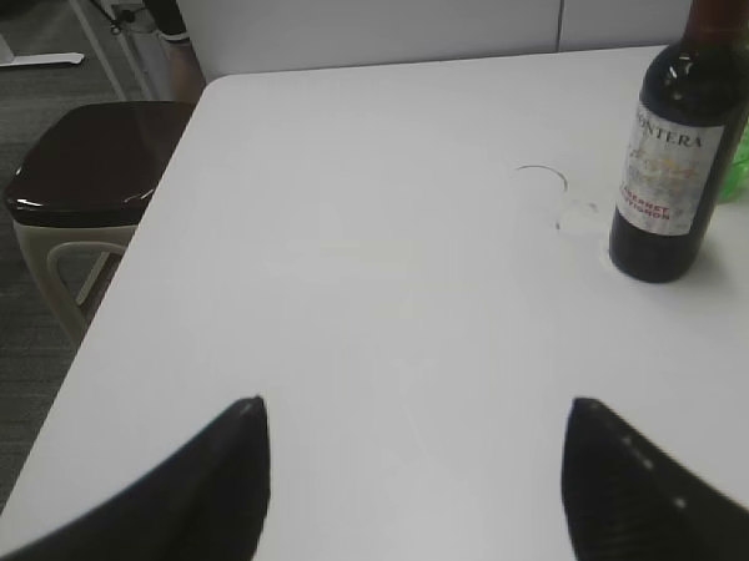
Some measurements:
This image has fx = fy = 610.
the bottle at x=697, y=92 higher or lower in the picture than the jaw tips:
higher
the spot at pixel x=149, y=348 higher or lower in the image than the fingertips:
higher
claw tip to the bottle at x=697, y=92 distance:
292 millimetres
